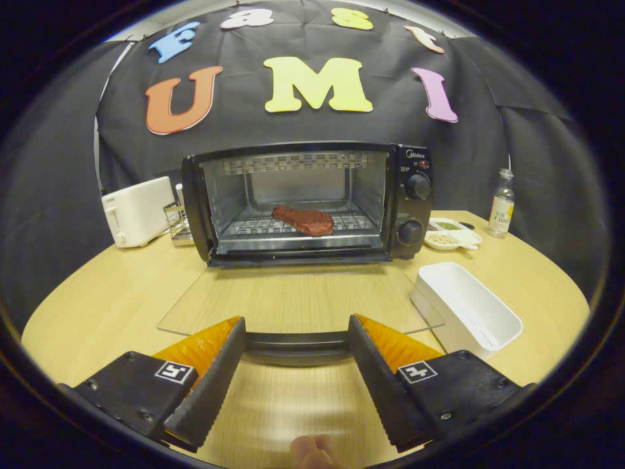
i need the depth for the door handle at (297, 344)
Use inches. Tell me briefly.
Somewhere near 5.2 inches.

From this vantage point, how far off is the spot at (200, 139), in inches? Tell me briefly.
That's 21.5 inches.

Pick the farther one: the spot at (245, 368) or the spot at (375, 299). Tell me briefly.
The spot at (375, 299) is the more distant one.

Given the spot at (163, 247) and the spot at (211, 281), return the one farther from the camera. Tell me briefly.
The spot at (163, 247) is the more distant one.

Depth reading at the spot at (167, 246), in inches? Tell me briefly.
Somewhere near 15.5 inches.

